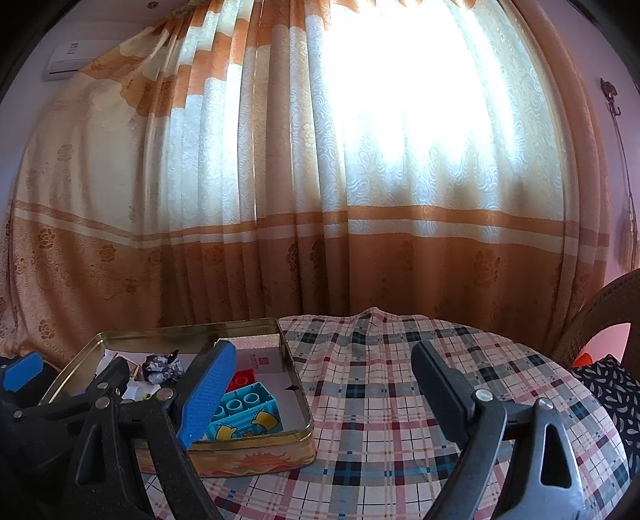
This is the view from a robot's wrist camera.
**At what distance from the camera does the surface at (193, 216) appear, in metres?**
0.937 metres

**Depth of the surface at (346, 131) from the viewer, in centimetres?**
52.4 centimetres

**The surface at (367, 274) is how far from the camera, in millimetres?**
583 millimetres

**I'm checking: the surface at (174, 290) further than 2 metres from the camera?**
No

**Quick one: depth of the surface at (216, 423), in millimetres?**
144 millimetres

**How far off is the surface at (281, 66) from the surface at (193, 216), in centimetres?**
70.4 centimetres

